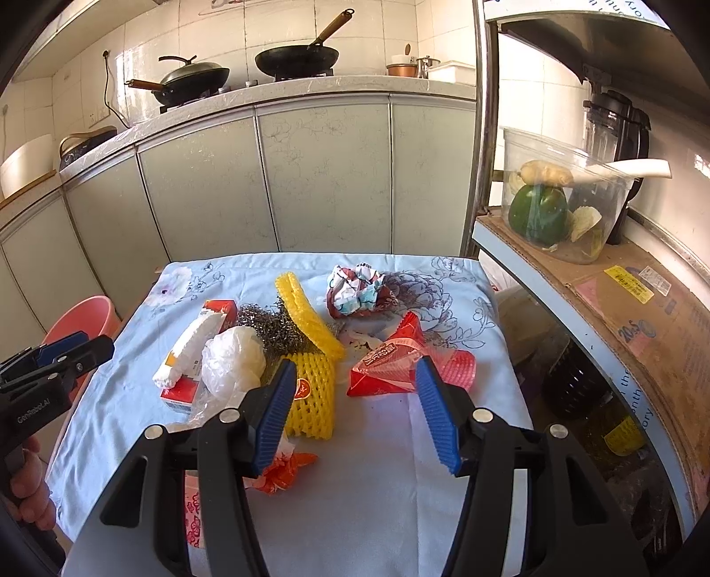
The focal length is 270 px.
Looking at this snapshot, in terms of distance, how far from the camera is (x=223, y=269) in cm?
36.2

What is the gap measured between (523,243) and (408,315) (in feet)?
0.745

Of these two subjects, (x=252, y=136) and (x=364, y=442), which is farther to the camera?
(x=252, y=136)

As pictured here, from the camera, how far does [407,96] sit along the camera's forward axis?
2.153ft

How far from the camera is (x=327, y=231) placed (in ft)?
2.886

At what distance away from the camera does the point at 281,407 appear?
0.308 ft

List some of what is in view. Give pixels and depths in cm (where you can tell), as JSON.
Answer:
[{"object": "yellow foam net", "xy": [311, 395]}, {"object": "red wrapper", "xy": [391, 364], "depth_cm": 20.2}]

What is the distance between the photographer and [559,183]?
10.00 inches

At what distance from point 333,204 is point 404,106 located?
0.390m

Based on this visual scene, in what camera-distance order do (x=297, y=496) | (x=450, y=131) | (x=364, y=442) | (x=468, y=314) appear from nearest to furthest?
(x=297, y=496)
(x=364, y=442)
(x=468, y=314)
(x=450, y=131)

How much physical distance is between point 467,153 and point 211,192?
849mm

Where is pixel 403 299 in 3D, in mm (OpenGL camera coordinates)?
(55, -8, -311)

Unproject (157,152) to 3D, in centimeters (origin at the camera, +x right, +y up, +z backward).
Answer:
(-58.7, 41.4, -57.0)

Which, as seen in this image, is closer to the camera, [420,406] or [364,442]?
[364,442]

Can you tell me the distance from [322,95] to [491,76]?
1.660 ft

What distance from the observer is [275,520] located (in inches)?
5.32

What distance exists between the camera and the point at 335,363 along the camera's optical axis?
23.3cm

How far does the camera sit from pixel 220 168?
668 mm
